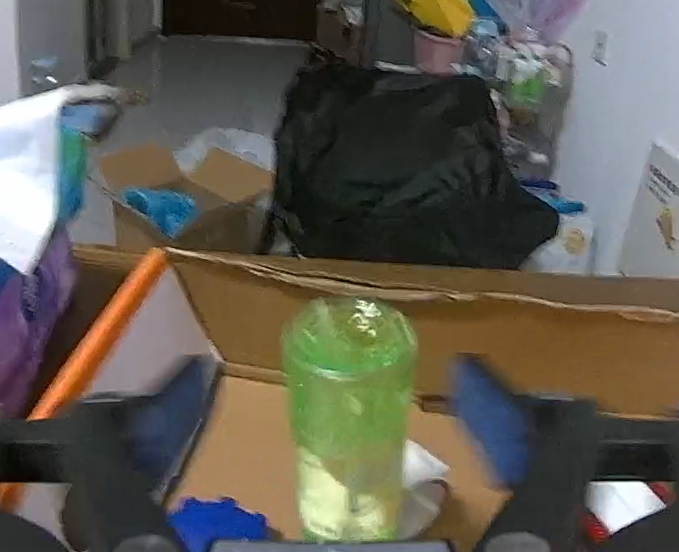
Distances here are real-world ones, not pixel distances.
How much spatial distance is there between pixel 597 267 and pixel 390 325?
1554 mm

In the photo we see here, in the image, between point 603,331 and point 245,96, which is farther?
point 245,96

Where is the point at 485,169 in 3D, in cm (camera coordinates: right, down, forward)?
(31.3, -22.4, 131.7)

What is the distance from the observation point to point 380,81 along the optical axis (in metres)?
1.356

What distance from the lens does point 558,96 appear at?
1774mm

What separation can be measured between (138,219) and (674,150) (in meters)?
1.275

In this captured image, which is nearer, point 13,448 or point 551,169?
point 13,448

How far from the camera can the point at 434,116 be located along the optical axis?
1339 mm

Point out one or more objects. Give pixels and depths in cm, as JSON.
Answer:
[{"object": "green bottle", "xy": [348, 426], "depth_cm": 13.3}]

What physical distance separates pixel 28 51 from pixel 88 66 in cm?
88.7

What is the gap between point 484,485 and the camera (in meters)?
0.277

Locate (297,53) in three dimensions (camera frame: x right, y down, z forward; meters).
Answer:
(-0.279, -1.465, 4.029)

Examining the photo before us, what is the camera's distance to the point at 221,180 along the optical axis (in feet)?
5.705

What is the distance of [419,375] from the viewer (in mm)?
314

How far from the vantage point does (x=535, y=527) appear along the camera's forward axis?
0.221 feet

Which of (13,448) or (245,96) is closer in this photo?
(13,448)

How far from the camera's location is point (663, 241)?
1.224 meters

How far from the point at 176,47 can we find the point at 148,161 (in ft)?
8.115
